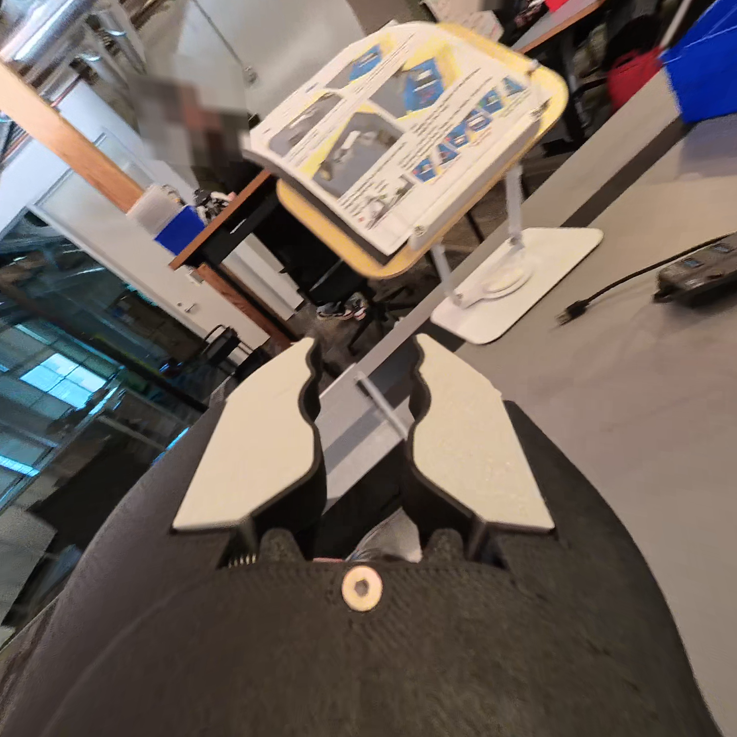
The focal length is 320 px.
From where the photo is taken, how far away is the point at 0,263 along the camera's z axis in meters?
3.28

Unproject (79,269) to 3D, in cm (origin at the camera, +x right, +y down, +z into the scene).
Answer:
(-333.6, -114.9, 364.4)

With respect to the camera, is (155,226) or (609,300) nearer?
(609,300)

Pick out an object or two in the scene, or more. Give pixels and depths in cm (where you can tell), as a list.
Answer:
- blue bin (710, 74): 40.3 cm
- black hub (704, 273): 28.8 cm
- loose cable plug (572, 312)
- white stand (520, 281): 46.7 cm
- tilted instruction sheet (400, 128): 41.4 cm
- grey table (628, 380): 30.2 cm

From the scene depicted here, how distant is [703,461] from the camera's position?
0.771 feet

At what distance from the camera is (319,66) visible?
142.95 inches

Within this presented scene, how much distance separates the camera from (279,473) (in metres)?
0.07

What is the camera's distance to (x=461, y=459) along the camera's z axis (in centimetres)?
7.5

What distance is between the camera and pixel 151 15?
301.9 cm

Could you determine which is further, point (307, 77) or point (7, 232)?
point (307, 77)

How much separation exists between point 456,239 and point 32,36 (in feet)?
9.44

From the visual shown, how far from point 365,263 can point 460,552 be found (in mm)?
375

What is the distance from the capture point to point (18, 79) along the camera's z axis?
1.70 metres

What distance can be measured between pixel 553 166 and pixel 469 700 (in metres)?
2.98

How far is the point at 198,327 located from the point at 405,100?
3.95m

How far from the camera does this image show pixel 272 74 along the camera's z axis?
3.52 metres

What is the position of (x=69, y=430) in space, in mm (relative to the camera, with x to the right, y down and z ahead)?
(-3955, 806, 4194)

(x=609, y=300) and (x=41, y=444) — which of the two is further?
(x=41, y=444)
